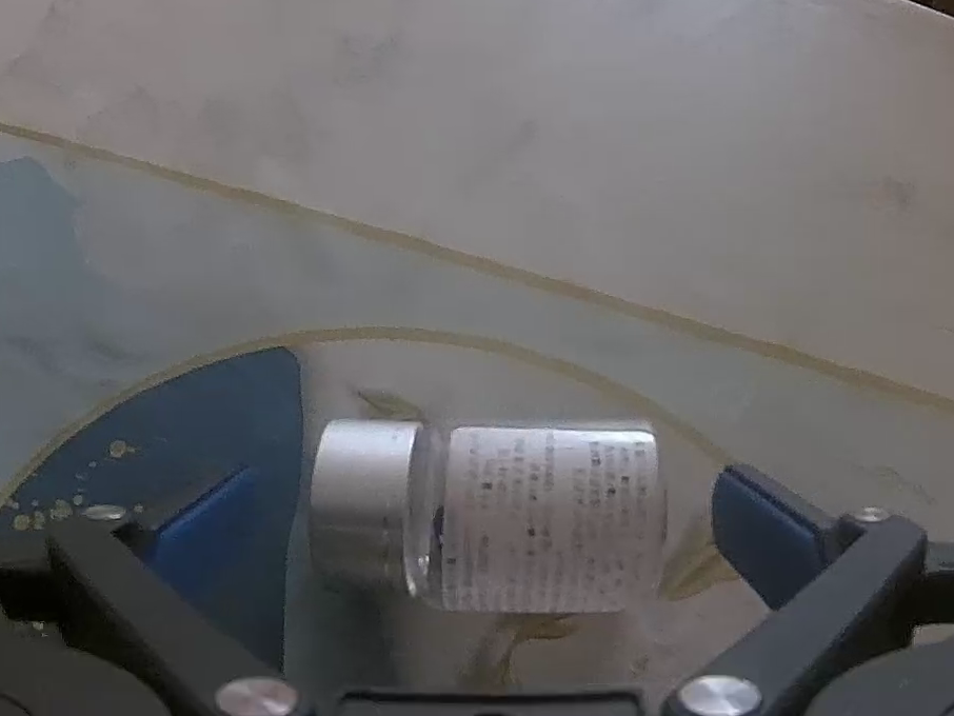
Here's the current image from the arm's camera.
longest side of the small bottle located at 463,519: 2.7in.
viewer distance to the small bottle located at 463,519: 5.6in.
